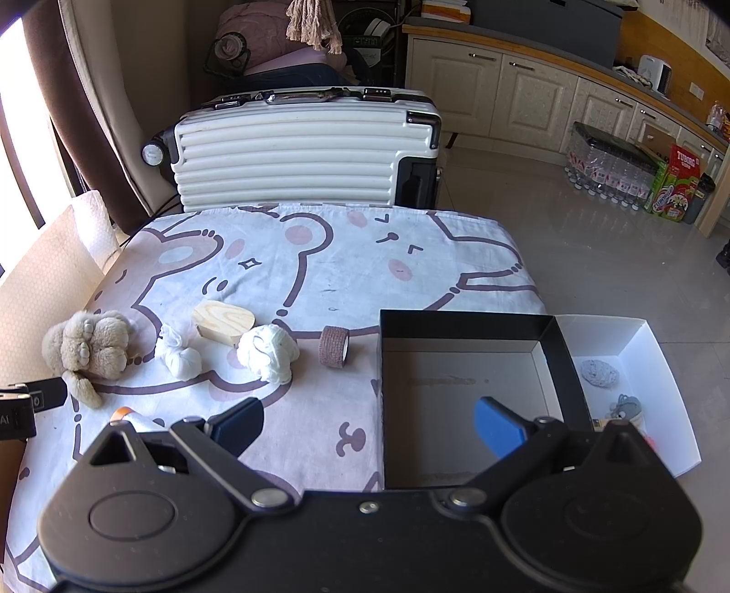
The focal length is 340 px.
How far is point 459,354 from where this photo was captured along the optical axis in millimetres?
372

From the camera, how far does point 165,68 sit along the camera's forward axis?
499 millimetres

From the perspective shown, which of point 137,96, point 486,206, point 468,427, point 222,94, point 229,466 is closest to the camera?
point 229,466

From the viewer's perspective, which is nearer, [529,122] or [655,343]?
[655,343]

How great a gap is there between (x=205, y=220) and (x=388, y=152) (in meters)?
0.336

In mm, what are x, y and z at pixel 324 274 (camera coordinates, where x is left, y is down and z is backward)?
(64, -57, -455)

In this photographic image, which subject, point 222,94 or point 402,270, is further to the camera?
point 222,94

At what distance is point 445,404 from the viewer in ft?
1.092

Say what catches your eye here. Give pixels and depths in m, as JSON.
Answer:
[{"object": "black box", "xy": [460, 321], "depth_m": 0.339}, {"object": "plush toy", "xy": [87, 346], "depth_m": 0.302}, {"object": "white box", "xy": [648, 350], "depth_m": 0.484}]

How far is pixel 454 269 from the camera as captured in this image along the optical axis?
472mm

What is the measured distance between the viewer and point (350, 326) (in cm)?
39.8

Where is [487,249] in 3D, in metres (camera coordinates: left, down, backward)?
(-0.182, -0.106, -0.507)

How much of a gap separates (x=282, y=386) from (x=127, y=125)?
523 millimetres

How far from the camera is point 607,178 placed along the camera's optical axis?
3.340 feet

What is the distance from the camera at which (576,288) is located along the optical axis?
2.374ft

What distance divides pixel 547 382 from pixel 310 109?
0.501 metres

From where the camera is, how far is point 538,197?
40.23 inches

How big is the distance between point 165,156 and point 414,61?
0.977 metres
